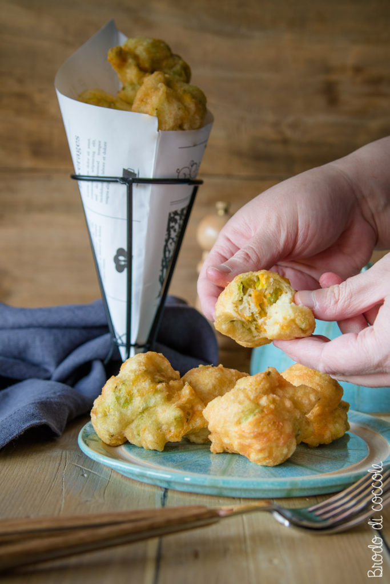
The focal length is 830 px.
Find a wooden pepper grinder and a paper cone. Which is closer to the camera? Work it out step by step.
Wooden pepper grinder: pixel (210, 232), depth ≈ 74.3 cm
Paper cone: pixel (108, 200), depth ≈ 57.7 cm
Comparison: 57.7 < 74.3
Closer: paper cone
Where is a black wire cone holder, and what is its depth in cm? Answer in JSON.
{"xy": [128, 282], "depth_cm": 59.2}
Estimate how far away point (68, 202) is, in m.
0.933
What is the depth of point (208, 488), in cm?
44.8
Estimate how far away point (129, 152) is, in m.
0.562
